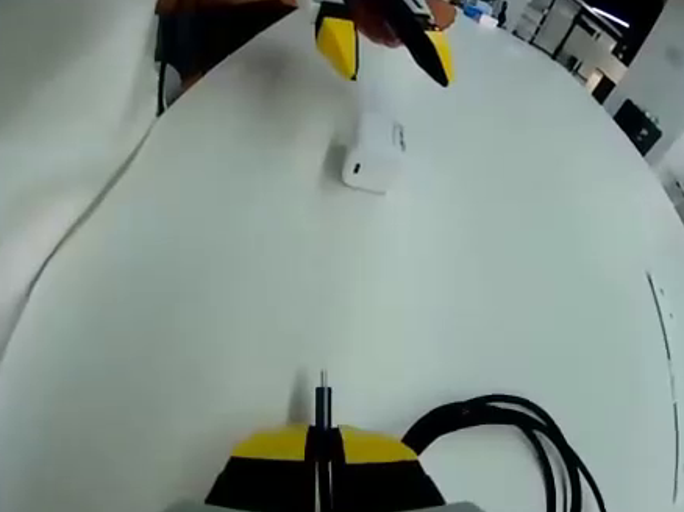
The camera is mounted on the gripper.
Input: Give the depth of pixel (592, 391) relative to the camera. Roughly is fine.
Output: about 18 cm
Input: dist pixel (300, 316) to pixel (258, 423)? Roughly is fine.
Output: about 6 cm
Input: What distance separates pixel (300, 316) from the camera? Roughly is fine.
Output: about 16 cm
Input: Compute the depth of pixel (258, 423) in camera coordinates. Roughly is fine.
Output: about 12 cm
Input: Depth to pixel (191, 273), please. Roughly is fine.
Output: about 16 cm
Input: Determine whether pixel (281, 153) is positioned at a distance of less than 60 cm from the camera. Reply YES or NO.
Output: YES
